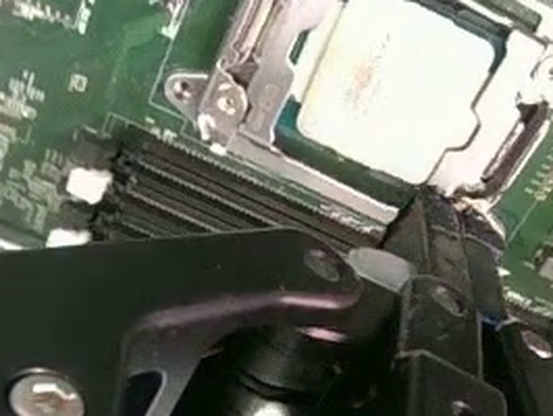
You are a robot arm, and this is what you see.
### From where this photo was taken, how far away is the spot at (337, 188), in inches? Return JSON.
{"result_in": 9.1}

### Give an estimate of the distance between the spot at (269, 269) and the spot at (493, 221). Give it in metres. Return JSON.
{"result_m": 0.140}

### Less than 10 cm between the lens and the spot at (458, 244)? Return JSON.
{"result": false}

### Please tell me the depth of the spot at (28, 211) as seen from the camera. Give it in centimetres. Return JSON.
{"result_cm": 25.1}

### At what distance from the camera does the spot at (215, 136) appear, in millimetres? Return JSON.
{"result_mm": 229}

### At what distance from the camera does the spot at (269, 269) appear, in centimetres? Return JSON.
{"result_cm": 10.5}

